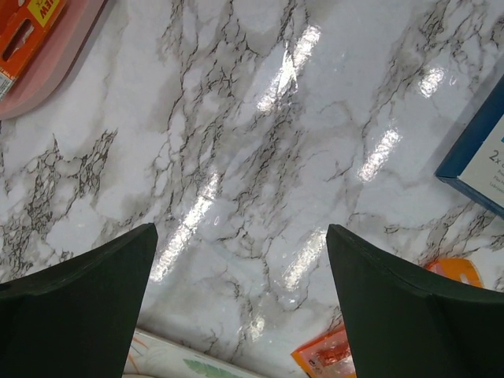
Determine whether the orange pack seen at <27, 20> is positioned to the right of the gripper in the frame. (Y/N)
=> N.
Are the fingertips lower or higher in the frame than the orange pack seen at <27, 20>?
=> The fingertips are lower in the frame.
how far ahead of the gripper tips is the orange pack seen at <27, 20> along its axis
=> About 15.5 centimetres, forward only.
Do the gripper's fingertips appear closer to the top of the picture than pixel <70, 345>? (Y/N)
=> Y.
